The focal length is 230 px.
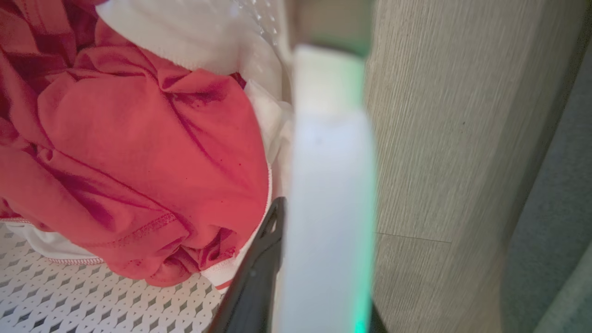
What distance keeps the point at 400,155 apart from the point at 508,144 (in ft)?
0.392

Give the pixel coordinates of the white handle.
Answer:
(329, 162)

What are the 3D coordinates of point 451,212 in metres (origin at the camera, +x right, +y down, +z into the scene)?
(0.198, 0.060, 0.287)

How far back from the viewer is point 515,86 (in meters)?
0.238

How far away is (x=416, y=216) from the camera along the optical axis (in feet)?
0.967

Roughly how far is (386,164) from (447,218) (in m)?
0.108

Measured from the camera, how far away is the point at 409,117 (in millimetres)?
259

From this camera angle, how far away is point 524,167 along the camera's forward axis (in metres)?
0.256

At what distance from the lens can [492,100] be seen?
0.802 feet

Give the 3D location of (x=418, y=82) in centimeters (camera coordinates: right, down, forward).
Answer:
(13.5, -9.1, 24.8)

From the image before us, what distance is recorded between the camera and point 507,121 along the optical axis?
24.8 centimetres

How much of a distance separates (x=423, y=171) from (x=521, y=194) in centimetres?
12.1

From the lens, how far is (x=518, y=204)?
0.270 meters

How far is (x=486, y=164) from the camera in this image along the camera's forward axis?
0.863ft

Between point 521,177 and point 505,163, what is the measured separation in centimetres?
2.8
